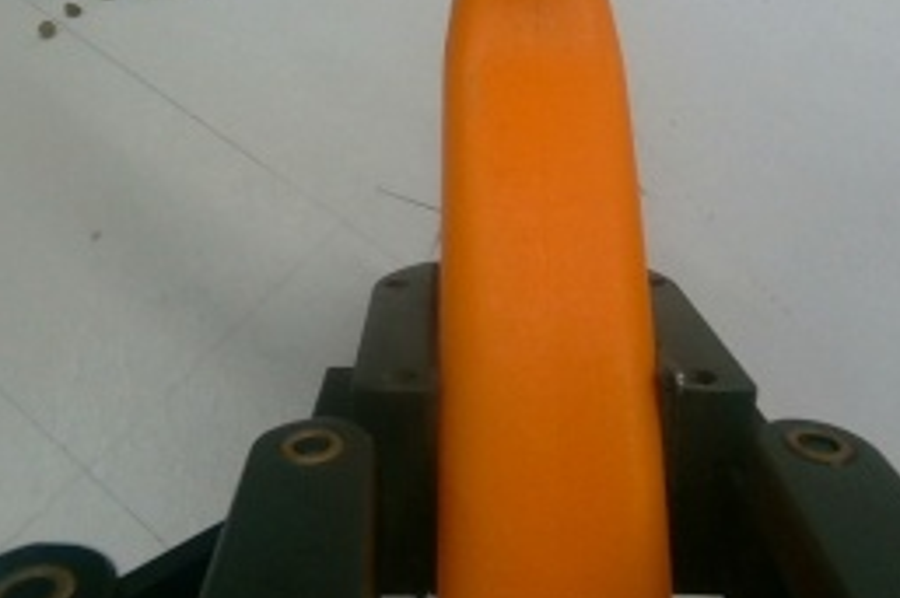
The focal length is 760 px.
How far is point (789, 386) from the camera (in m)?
0.203
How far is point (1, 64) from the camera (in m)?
0.240
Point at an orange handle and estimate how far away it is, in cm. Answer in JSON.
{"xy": [551, 568], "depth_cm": 7.2}
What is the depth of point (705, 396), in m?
0.077
